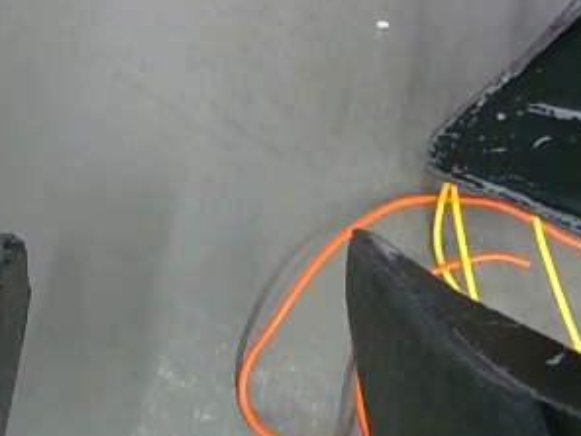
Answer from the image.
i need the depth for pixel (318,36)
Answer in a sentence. Its depth is about 8.7 inches.
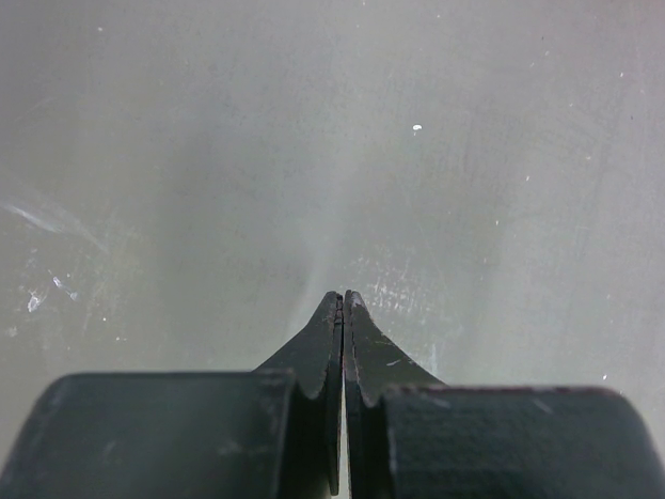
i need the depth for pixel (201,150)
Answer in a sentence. Its depth is about 6.4 inches.
